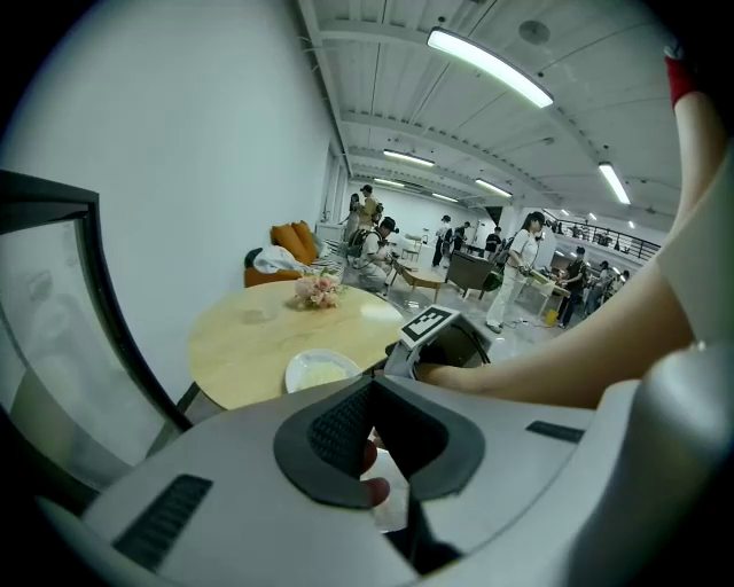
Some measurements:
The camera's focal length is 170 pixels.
The surface at <481, 166> lies at roughly 10 feet from the camera.
The surface at <299, 384> sits 1 foot from the camera.
The surface at <461, 303> sits 9 feet from the camera.
The surface at <356, 167> has a depth from the camera of 14 feet.
The estimated depth of the surface at <399, 304> from the camera is 8 feet.
When the surface at <375, 338> and the surface at <437, 326> are compared by distance to the camera, the closer is the surface at <437, 326>.
